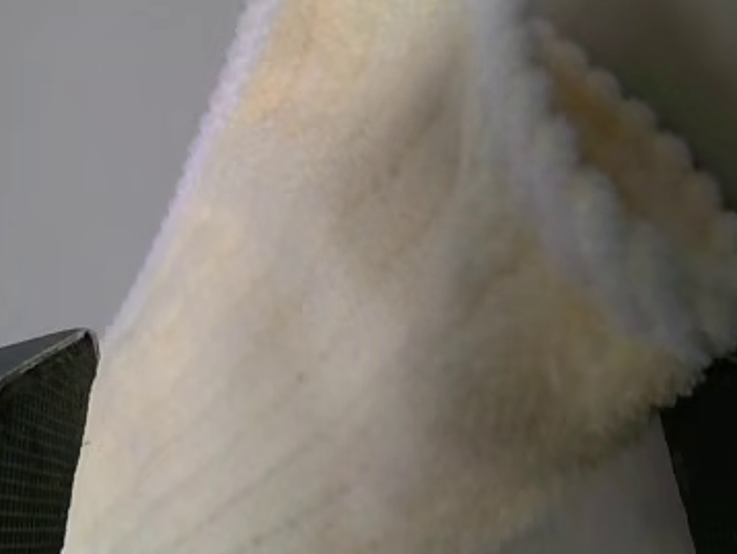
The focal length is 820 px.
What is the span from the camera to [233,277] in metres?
0.146

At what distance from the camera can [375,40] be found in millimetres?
106

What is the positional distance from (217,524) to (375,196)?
0.275 feet

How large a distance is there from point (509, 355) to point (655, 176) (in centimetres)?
2.3

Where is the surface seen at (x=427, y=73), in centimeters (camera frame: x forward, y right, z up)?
(9.8, 0.7, 2.4)

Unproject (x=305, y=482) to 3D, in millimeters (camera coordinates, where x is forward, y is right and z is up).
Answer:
(133, -10, -34)

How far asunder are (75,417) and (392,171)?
0.049 metres

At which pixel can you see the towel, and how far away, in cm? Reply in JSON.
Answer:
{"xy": [365, 314], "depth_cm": 11.2}

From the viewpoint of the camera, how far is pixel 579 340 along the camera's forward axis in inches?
3.18

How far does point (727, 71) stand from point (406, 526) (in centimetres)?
6.7

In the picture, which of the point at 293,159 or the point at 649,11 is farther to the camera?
the point at 293,159

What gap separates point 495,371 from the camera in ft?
0.286

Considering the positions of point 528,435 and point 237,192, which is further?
point 237,192

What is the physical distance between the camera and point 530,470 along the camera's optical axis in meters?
0.088

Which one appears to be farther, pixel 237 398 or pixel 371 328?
pixel 237 398

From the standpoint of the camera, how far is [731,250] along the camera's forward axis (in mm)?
79

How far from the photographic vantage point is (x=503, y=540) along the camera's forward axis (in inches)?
3.74

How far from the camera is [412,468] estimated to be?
0.337 feet
